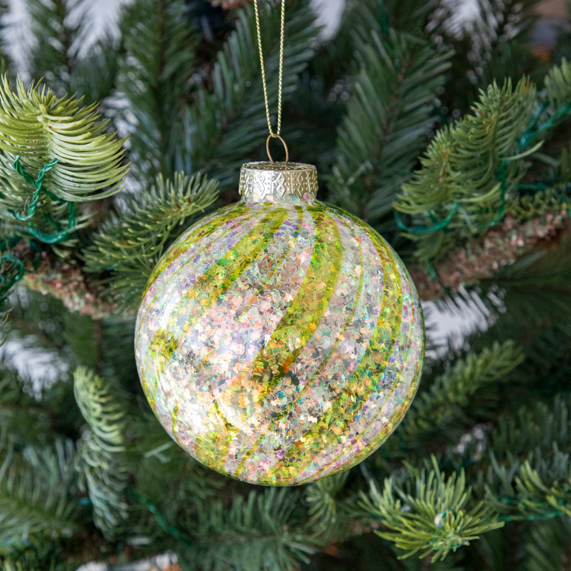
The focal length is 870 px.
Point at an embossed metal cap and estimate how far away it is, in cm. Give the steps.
Position in the image: (278, 181)
Edges: (239, 182), (317, 180)
Apparent size = sqrt((317 - 239)^2 + (182 - 180)^2) = 78 px
Actual size: about 2.1 cm
Depth = focal length * actual size / apparent size = 870 * 2.1 / 78 = 23.4 cm
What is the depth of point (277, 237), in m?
0.218
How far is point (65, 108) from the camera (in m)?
0.203
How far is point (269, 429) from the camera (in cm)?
21.4
